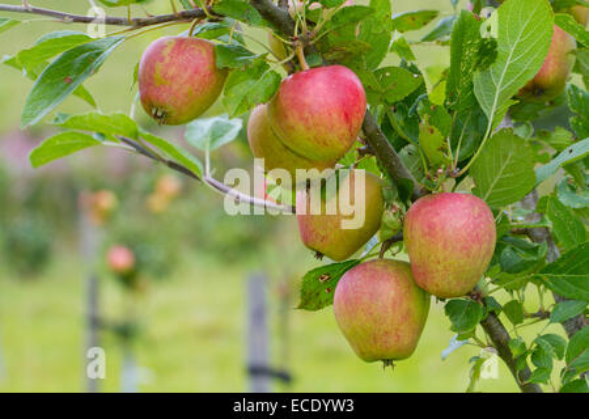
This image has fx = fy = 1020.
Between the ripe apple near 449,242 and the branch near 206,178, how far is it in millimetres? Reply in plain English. About 253 millimeters.
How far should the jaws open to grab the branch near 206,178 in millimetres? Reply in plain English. Just about 6 millimeters.
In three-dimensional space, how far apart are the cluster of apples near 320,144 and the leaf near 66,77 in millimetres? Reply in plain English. I'd say 181 millimeters.
